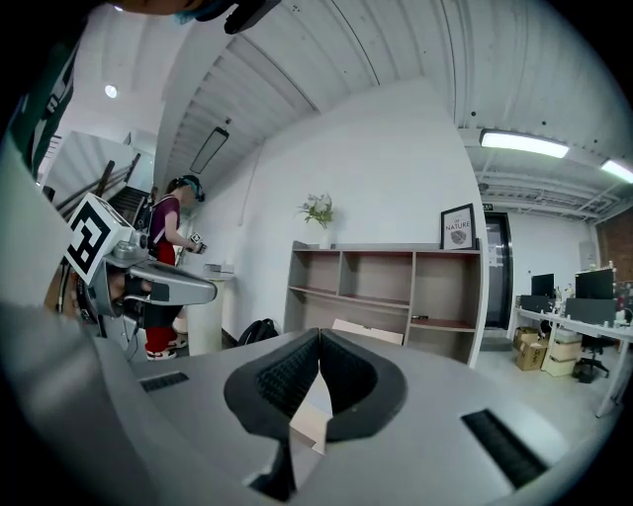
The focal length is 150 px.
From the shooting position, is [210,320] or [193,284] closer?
[193,284]

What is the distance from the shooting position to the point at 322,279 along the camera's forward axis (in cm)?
88.2

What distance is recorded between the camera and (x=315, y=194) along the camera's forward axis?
104.3 cm

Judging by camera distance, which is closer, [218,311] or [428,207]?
[428,207]

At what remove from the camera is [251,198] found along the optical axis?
156.6 cm

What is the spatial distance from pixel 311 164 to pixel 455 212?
1080 mm

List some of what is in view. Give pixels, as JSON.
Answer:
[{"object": "person", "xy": [163, 259]}]

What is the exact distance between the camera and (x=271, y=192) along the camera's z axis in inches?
53.57

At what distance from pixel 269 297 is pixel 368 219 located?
35.54 inches

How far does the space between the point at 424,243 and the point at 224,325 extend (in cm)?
195.7

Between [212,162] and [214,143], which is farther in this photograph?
[212,162]

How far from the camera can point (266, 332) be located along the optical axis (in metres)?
0.898

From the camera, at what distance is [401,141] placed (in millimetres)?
751

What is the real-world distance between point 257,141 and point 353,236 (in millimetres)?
2244

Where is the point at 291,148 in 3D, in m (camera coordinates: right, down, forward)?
(-0.299, -1.122, 1.364)

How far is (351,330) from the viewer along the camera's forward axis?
0.657 meters

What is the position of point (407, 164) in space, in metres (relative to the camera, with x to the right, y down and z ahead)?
(0.512, -0.524, 0.711)

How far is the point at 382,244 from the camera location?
2.387ft
